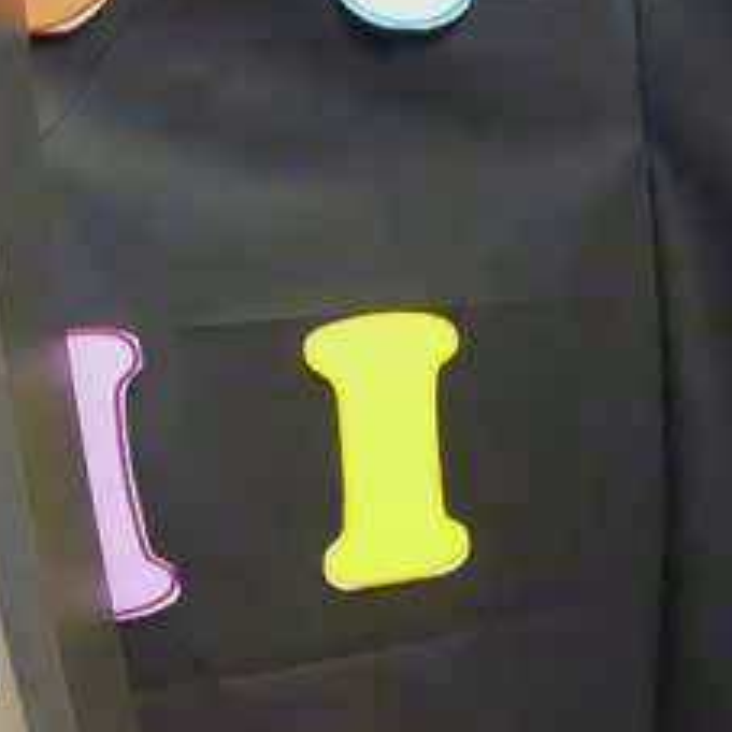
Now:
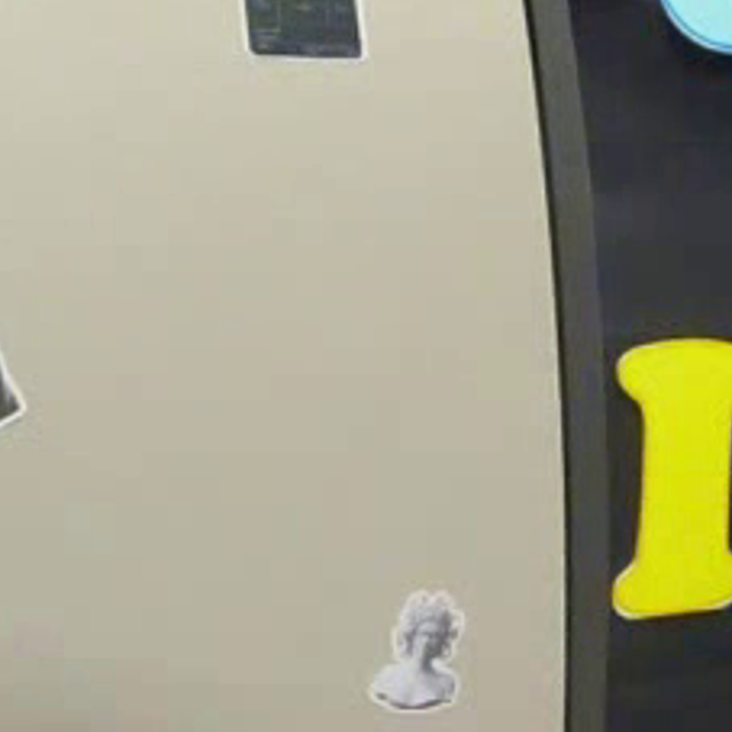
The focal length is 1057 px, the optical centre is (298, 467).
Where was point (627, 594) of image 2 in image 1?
[339, 567]
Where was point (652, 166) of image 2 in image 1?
[338, 147]
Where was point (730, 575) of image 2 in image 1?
[451, 541]
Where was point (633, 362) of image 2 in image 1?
[320, 342]
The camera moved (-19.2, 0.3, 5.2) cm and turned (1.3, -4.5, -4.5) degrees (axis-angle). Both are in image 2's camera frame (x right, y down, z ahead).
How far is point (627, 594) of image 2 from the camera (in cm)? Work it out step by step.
Match in image 1: (339, 567)
Lens distortion: too large to triangulate
Depth by eye ≈ 94.3 cm
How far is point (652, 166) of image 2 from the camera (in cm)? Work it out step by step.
Match in image 1: (338, 147)
Lens distortion: too large to triangulate
Depth by eye ≈ 89.9 cm
